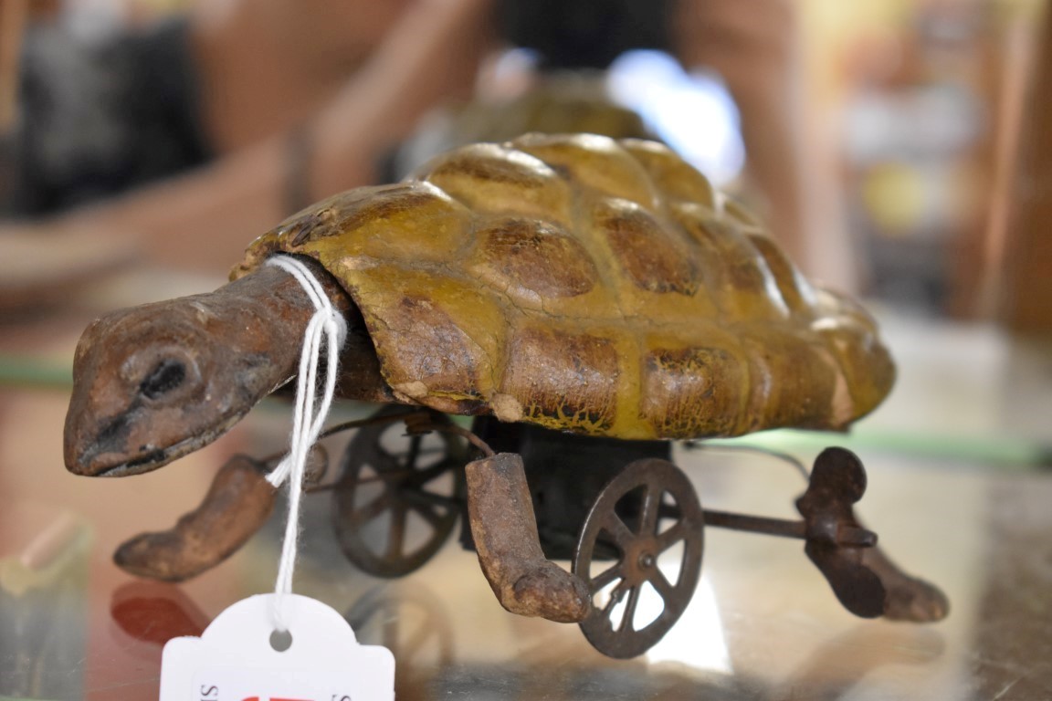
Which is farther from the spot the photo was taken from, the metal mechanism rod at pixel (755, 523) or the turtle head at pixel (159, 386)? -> metal mechanism rod
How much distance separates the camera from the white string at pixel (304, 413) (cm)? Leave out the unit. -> 30.4
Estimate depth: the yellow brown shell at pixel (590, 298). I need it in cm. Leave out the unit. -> 32.2
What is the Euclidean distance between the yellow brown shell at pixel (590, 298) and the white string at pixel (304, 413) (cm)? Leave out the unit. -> 5.8
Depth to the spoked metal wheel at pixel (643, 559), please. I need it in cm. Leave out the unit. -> 33.2
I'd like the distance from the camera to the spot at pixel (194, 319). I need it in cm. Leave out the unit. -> 29.2
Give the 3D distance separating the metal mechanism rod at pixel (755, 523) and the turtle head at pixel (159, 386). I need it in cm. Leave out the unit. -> 13.5
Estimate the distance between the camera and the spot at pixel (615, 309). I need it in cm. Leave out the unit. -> 32.5
